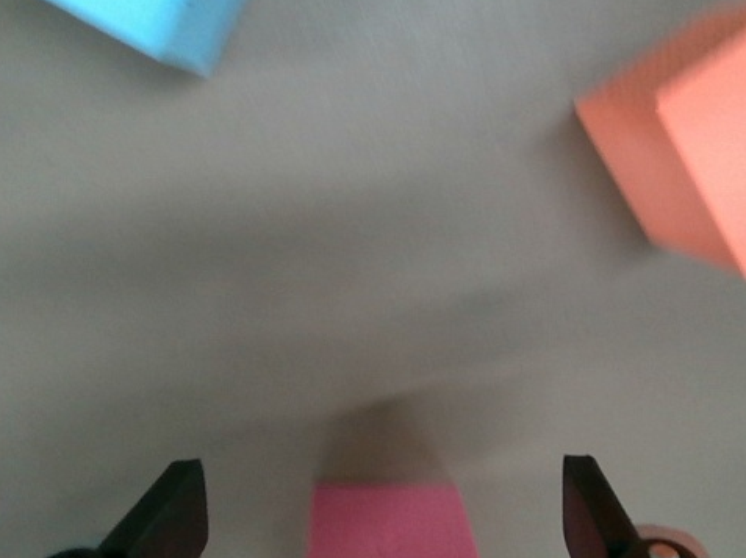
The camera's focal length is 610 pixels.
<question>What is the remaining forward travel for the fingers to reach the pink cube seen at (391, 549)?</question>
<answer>3.9 cm.</answer>
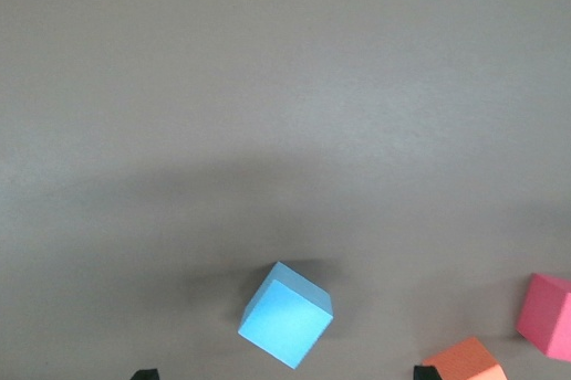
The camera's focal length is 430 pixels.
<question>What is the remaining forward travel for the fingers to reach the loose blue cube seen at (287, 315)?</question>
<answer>19.5 cm.</answer>
